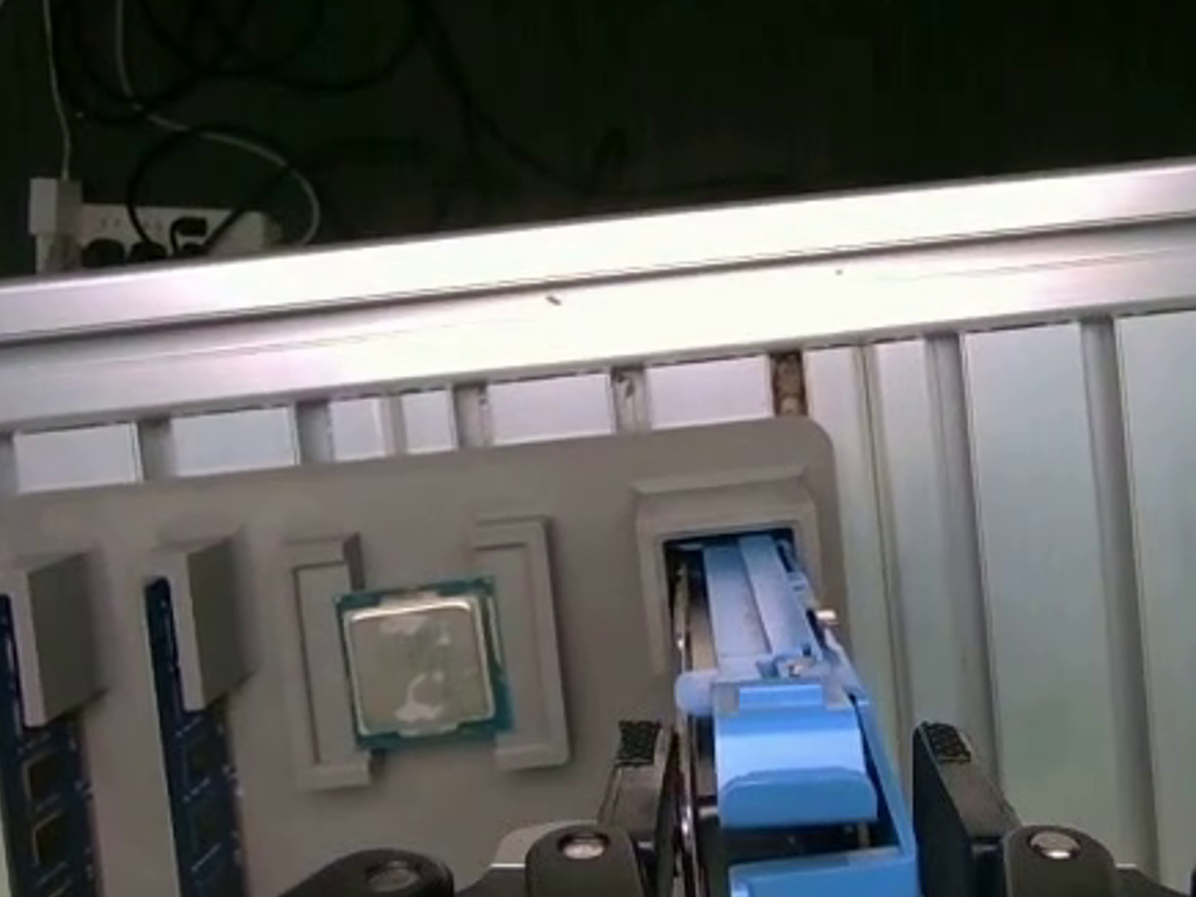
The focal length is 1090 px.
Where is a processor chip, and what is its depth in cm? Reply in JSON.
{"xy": [424, 661], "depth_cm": 25.3}
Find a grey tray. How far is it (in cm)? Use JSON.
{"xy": [273, 499], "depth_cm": 26.3}
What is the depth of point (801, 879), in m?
0.114
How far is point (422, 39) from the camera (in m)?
1.089
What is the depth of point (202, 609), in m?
0.243
